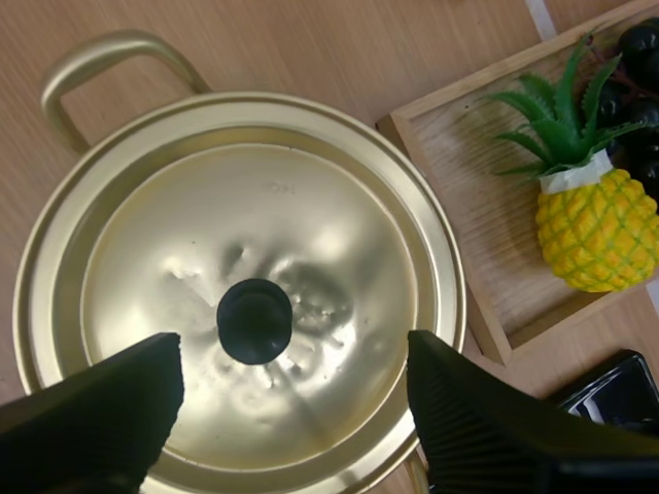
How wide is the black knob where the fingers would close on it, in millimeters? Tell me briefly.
The black knob is roughly 26 millimetres across.
